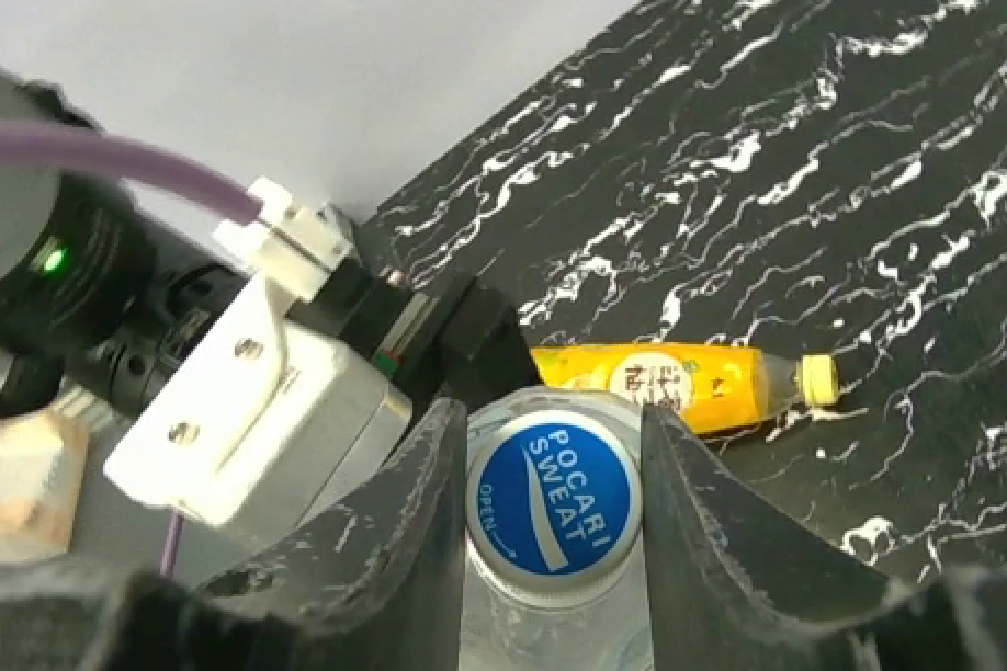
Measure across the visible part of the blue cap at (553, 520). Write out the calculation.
Physical span ≈ 2.6 cm
Endpoints: (553, 411), (553, 599)
Span in pixels = 599 − 411 = 188 px
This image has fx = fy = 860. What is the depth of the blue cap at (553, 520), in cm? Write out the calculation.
Depth = focal length × physical span ÷ span in pixels = 860 × 2.6 ÷ 188 = 11.9 cm
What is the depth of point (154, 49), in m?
0.722
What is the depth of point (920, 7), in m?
0.663
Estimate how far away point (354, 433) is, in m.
0.172
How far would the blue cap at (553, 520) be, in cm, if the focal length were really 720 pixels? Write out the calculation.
Depth = focal length × physical span ÷ span in pixels = 720 × 2.6 ÷ 188 = 10.0 cm
